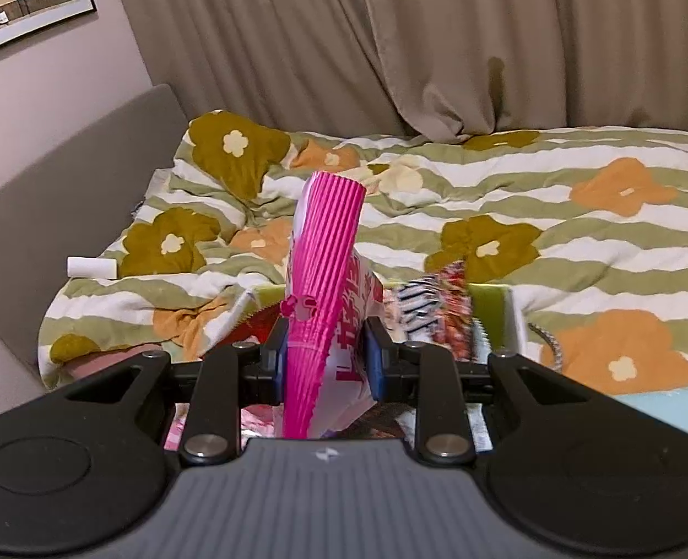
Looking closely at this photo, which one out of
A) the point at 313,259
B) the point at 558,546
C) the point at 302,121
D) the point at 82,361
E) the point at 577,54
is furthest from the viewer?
the point at 302,121

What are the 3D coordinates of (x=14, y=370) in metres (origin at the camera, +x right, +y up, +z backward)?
(-0.938, -0.296, -0.883)

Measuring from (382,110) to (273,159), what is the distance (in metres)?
0.441

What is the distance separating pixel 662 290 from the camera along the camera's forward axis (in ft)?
1.852

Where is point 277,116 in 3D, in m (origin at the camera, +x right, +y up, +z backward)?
(-0.240, 0.589, -1.393)

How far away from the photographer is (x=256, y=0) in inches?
43.10

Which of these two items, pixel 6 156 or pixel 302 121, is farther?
pixel 302 121

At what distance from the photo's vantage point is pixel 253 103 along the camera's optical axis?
1382 mm

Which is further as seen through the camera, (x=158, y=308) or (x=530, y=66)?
(x=530, y=66)

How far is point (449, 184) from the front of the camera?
97.5cm

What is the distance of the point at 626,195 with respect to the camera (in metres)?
0.732

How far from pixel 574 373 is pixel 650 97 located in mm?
997

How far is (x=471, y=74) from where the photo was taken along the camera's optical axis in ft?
3.453

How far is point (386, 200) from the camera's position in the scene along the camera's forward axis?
0.959m

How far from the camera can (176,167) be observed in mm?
1125

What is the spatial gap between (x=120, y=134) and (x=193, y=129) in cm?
31.3

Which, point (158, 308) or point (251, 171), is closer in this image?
point (158, 308)

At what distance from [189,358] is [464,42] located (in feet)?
3.524

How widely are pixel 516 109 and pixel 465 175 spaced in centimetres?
35.8

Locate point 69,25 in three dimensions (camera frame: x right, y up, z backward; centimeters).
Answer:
(-93.1, 83.6, -95.7)

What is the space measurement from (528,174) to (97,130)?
4.116 feet

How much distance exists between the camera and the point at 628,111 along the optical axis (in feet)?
3.227

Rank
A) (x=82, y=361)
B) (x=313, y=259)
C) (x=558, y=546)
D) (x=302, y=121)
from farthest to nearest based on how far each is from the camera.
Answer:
(x=302, y=121) > (x=82, y=361) > (x=313, y=259) > (x=558, y=546)
